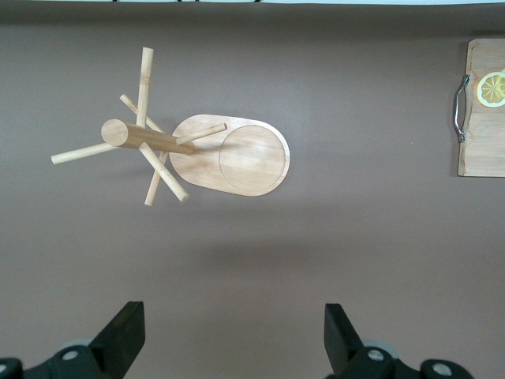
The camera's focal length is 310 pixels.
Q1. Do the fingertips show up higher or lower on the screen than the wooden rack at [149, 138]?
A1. lower

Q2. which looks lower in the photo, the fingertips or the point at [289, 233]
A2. the fingertips

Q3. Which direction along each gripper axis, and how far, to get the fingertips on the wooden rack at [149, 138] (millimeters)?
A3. left 100 millimeters, then up 105 millimeters, then forward 163 millimeters

